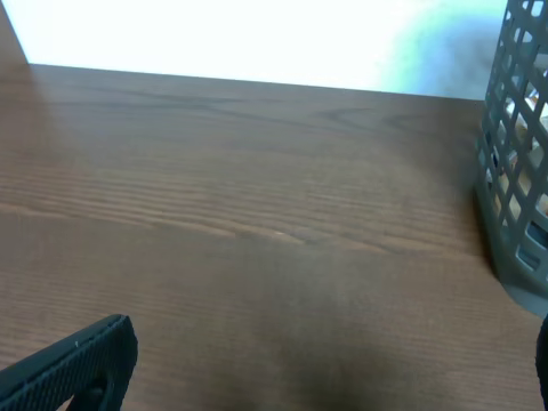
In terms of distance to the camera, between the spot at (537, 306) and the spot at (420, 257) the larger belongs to the spot at (420, 257).
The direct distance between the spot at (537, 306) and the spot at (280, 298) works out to 0.195 m.
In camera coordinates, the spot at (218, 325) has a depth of 0.269 m.
